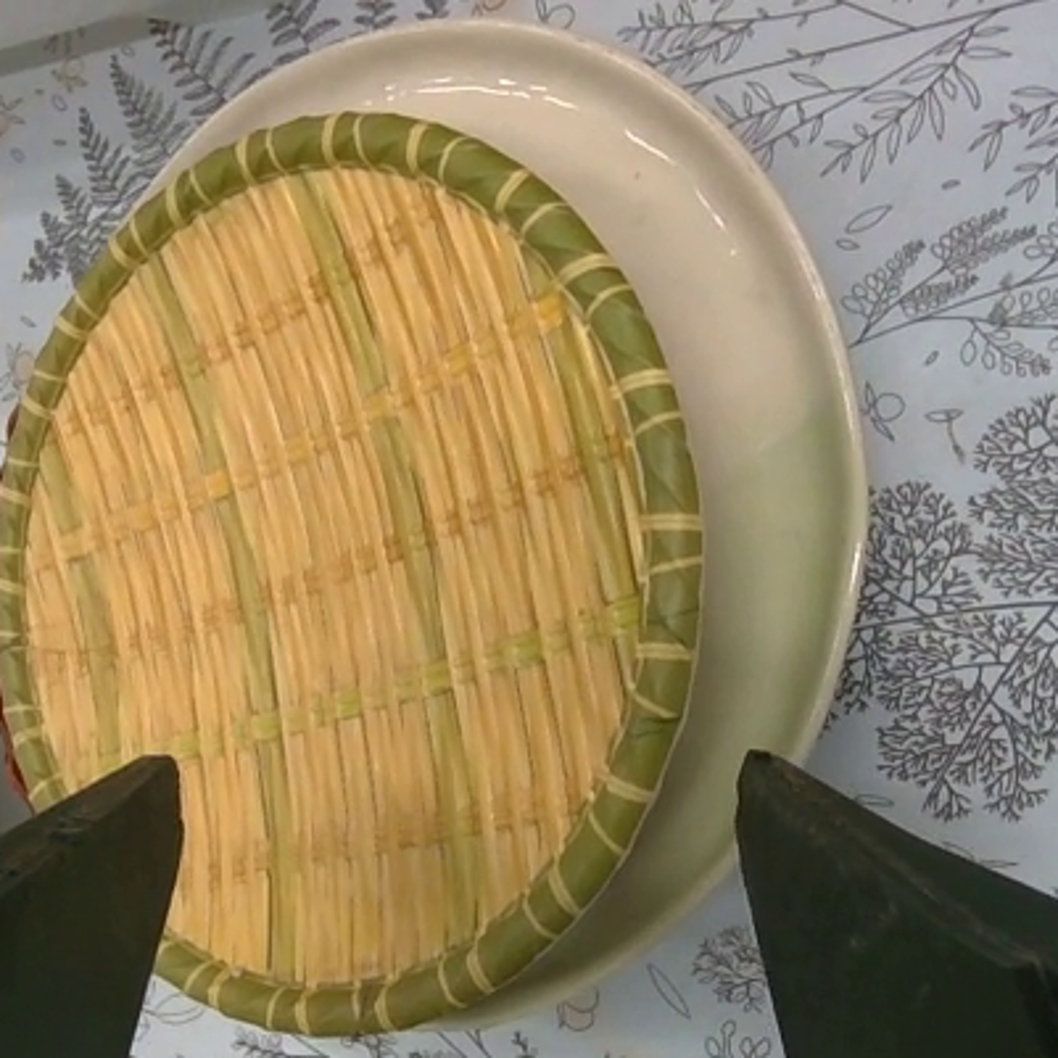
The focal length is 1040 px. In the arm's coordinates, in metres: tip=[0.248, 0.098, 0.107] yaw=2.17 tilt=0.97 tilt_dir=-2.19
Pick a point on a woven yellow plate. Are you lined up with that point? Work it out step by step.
Woven yellow plate: pixel (346, 515)
Going straight down, the gripper lands at: (542, 760)
Error right in the image ≈ -0.047 m
Error up in the image ≈ 0.046 m
Image right, in the arm's axes = (cos(yaw), sin(yaw)) = (cos(2.17), sin(2.17)) = (-0.564, 0.826)
Image up, in the arm's axes = (-sin(yaw), cos(yaw)) = (-0.826, -0.564)
Move = error right × image right + error up × image up = -0.047 × (-0.564, 0.826) + 0.046 × (-0.826, -0.564) = (-0.011, -0.065) m
Target = tip + move = (0.248, 0.098) + (-0.011, -0.065) = (0.237, 0.033) m
Distance to move = √((-0.011)² + (-0.065)²) = 0.066 m
Lined up (within 0.02 m)? 0.066 ≥ 0.02, so no
